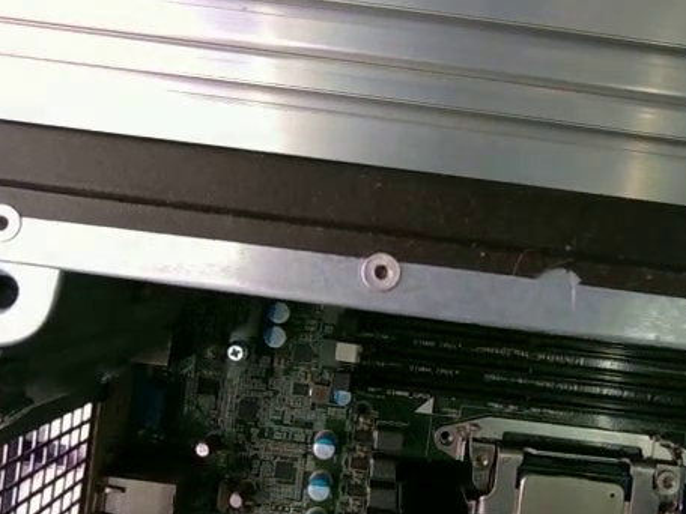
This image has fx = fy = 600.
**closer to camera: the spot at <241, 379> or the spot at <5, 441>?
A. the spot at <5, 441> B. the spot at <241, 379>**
A

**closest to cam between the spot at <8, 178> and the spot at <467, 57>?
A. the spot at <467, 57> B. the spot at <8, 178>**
B

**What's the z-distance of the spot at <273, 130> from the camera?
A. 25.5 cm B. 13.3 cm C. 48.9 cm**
A

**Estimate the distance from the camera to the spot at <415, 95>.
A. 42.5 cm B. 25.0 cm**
B

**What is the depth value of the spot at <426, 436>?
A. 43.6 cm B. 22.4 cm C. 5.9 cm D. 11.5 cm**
B

